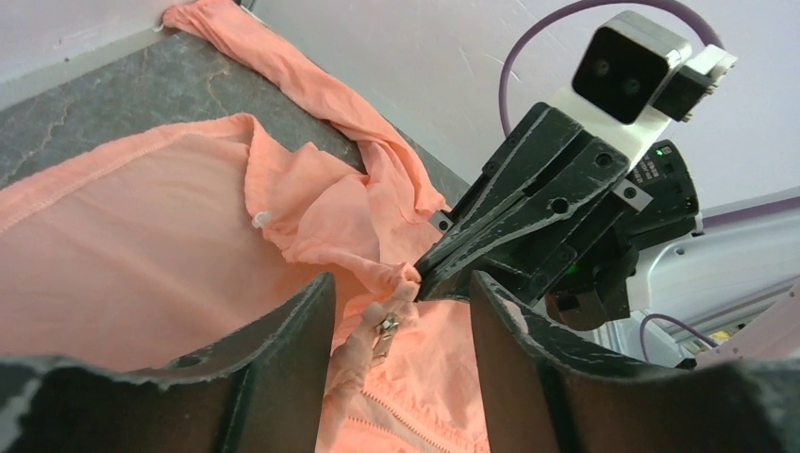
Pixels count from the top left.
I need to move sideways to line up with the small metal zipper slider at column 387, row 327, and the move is 0.5cm left.
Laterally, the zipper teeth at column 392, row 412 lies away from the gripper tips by 1.0cm left.
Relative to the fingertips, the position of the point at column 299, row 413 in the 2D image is lower.
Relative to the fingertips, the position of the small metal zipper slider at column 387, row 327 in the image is lower.
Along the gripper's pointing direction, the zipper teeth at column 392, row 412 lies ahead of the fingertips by 1.7cm.
